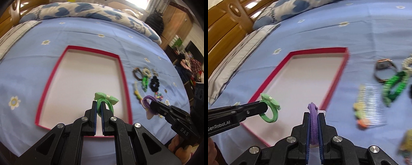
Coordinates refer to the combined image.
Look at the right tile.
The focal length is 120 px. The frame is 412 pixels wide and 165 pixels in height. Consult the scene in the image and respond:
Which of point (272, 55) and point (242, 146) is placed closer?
point (242, 146)

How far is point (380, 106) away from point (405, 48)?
0.635ft

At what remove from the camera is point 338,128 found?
192mm

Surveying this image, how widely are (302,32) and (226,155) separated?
592 mm

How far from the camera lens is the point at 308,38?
48.7cm

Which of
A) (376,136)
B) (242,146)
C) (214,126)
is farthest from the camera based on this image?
(242,146)

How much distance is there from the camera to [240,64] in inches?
25.44

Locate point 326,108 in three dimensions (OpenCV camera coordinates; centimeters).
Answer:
(3.2, 5.1, 22.9)

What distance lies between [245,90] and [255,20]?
1054 mm

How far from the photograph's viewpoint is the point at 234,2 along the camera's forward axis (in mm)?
876

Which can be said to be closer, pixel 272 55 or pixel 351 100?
pixel 351 100

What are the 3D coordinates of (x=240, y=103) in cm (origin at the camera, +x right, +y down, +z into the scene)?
(-24.6, 7.3, 37.3)

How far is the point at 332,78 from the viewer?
0.28 metres

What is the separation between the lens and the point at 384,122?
0.16 m

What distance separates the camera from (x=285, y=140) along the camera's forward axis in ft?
0.23

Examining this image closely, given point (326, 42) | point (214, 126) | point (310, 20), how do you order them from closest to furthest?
point (214, 126) < point (326, 42) < point (310, 20)

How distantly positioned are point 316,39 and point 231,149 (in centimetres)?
47.5

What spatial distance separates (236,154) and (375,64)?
0.41 meters

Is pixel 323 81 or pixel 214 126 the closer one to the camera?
pixel 214 126

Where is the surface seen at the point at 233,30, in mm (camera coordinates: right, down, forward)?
(-741, -506, 923)

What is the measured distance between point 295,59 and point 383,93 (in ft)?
1.02

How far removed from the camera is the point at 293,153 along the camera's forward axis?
62mm

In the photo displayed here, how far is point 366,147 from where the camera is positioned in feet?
0.49
